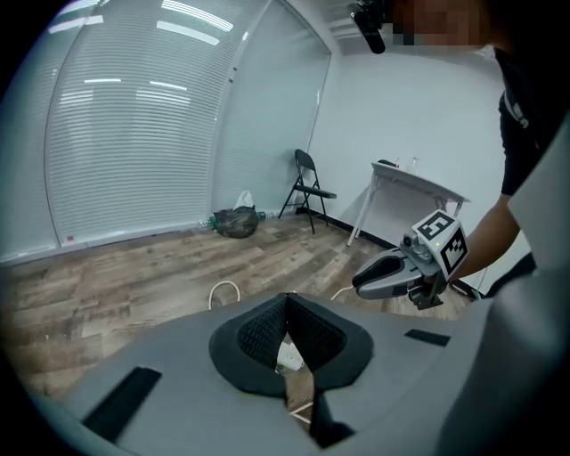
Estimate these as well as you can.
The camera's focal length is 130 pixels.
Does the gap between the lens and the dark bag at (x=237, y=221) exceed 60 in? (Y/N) N.
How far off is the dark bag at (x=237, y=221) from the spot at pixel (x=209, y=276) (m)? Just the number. 0.446
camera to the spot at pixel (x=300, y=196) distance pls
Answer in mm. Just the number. 1833
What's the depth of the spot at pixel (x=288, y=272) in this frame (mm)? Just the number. 706
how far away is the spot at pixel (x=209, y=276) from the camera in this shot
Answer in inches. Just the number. 21.3
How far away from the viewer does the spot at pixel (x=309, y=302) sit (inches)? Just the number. 3.4
